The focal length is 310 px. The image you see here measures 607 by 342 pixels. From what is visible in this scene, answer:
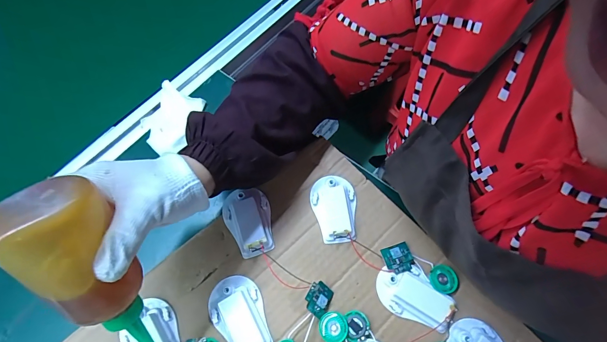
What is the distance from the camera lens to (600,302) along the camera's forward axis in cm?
19.3

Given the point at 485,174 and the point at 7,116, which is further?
the point at 7,116

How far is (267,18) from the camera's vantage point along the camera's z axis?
0.503 meters

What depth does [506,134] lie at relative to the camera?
212 millimetres

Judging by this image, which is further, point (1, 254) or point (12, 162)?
point (12, 162)

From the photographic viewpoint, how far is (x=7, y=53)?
20.04 inches

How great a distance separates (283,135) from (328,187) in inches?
3.54

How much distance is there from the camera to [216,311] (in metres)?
0.315

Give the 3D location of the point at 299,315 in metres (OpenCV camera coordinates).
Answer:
(-0.005, 0.150, 0.318)

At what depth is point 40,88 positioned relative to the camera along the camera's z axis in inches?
22.45

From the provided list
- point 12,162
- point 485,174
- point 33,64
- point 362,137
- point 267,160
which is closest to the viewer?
point 485,174

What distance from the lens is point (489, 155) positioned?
22.7 cm

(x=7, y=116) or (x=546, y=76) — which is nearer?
(x=546, y=76)

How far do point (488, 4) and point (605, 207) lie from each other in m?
0.142

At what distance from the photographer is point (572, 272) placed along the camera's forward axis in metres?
0.199

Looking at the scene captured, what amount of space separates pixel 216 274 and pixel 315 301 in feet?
0.366

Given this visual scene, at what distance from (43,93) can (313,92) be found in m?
0.562

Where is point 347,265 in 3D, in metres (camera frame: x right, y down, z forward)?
(0.049, 0.105, 0.338)

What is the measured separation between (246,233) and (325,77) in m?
0.191

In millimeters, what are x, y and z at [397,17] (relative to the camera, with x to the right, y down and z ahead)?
(81, -132, 264)

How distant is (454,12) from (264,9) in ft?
1.211

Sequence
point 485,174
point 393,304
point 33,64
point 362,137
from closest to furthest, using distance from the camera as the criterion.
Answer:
point 485,174, point 393,304, point 33,64, point 362,137

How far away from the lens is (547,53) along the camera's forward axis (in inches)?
7.11
